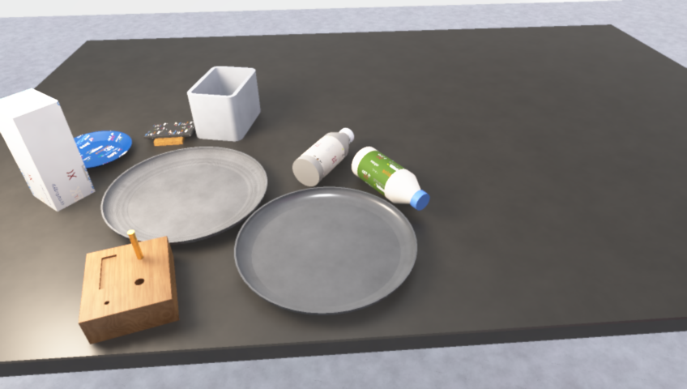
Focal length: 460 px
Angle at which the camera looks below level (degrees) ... 37°
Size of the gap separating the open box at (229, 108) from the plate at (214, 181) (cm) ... 5.9 cm
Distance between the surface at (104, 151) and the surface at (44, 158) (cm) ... 19.0 cm
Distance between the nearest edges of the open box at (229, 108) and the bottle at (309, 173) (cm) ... 17.7 cm
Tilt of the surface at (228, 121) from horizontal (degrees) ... 90°
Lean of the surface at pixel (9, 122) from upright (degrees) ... 1°
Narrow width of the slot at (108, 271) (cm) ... 1.9 cm
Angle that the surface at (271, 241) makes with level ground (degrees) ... 0°
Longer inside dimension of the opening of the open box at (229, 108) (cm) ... 13.3 cm
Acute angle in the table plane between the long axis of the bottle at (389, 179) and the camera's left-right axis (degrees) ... 54°
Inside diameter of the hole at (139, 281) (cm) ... 1.2 cm
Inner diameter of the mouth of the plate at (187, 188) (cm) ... 26.2 cm
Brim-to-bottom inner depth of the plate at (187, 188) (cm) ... 1.9 cm
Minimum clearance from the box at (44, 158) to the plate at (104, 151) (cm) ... 0.7 cm
